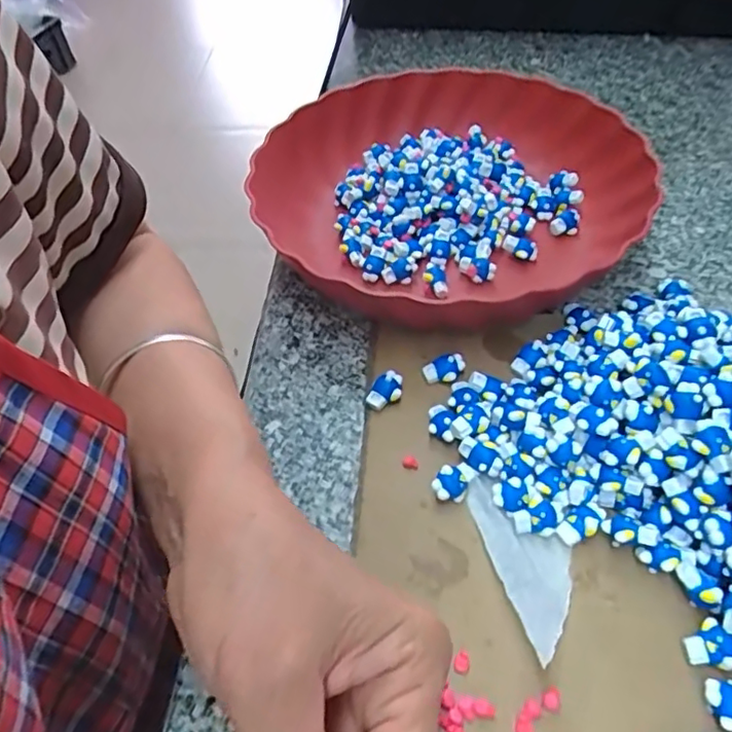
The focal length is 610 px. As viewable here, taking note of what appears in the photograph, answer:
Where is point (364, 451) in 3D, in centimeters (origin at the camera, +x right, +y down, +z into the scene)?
(-0.1, 4.3, 30.4)

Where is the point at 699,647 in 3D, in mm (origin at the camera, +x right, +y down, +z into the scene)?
(128, 107, 232)

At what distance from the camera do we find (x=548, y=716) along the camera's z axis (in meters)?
0.23

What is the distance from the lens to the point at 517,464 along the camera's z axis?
28.0 cm

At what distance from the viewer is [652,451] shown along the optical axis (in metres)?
0.26

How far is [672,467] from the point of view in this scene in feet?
0.85

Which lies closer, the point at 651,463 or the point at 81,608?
the point at 81,608

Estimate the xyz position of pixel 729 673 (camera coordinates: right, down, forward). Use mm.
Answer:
(135, 114, 225)

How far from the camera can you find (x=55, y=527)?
0.17m

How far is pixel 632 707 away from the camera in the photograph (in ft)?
0.74

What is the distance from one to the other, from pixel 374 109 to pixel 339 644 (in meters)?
0.39

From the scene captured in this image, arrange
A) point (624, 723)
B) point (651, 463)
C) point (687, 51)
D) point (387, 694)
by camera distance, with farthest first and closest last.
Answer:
1. point (687, 51)
2. point (651, 463)
3. point (624, 723)
4. point (387, 694)

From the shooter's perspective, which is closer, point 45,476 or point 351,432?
point 45,476

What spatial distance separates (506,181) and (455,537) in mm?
263

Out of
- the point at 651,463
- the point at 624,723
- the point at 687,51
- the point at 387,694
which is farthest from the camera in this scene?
the point at 687,51

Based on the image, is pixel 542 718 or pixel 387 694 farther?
pixel 542 718

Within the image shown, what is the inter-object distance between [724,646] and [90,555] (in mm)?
228

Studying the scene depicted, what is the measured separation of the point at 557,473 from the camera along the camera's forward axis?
276mm

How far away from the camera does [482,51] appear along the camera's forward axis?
628 millimetres

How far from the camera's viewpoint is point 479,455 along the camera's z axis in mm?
285

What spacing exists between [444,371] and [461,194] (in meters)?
0.13

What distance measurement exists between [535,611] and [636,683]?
44mm

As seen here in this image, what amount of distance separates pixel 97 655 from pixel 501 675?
0.480 ft
